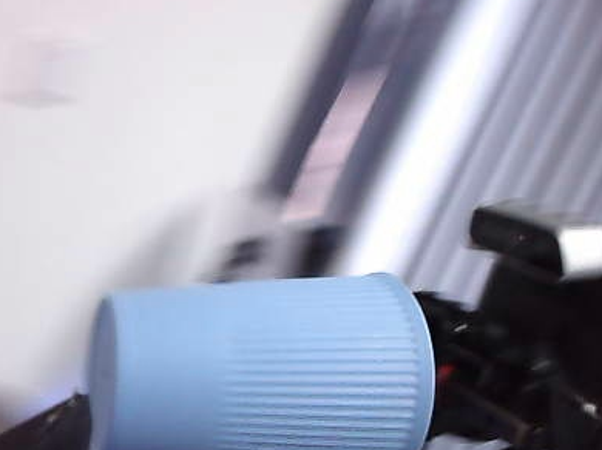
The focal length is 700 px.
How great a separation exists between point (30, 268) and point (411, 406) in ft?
3.203

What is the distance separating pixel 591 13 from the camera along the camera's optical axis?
9.601ft

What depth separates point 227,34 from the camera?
129.6 centimetres

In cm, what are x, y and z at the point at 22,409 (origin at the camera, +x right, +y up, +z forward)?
(-46.4, -30.8, 117.0)

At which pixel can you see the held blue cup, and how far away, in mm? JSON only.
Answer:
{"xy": [263, 375], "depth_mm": 237}

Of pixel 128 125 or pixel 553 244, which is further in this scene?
pixel 128 125

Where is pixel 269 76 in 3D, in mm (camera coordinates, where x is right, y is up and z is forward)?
(-65, 306, 1473)

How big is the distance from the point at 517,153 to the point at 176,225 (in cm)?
197.8

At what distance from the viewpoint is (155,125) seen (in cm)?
122.0

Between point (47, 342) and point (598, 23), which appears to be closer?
point (47, 342)

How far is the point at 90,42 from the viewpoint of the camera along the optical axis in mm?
1026

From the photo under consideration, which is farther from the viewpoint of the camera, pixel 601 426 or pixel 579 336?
pixel 579 336

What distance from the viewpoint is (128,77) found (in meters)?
1.121

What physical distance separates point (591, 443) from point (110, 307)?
0.178 m

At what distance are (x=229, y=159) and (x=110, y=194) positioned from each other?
1.097 feet

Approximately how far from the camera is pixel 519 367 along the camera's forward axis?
355mm

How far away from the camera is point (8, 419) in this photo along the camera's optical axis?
3.452ft

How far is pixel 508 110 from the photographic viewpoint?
2.991 m
